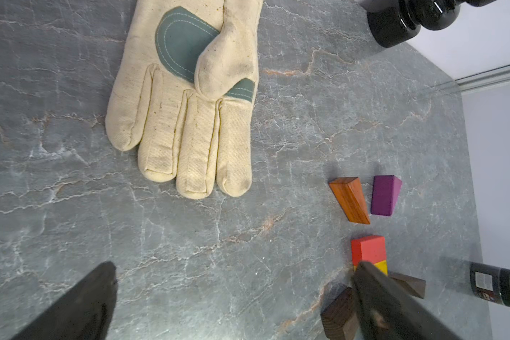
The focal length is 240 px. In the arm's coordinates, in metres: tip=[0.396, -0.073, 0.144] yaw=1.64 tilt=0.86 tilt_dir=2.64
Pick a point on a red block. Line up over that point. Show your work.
Red block: at (367, 247)
Going straight down, the gripper lands at: (148, 235)
Gap right in the image ≈ 0.287 m
Gap up in the image ≈ -0.034 m
Image right, in the arm's axes = (cos(yaw), sin(yaw)) = (cos(1.64), sin(1.64)) = (-0.069, 0.998)
Image up, in the arm's axes = (-sin(yaw), cos(yaw)) = (-0.998, -0.069)
Move = gap right * image right + gap up * image up = 0.287 * (-0.069, 0.998) + (-0.034) * (-0.998, -0.069) = (0.014, 0.289) m
New position = tip + move = (0.396, -0.073) + (0.014, 0.289) = (0.410, 0.216) m
Length of the move = sqrt(0.014^2 + 0.289^2) = 0.289 m
Lined up to begin with (within 0.02 m)? 0.289 >= 0.02, so no
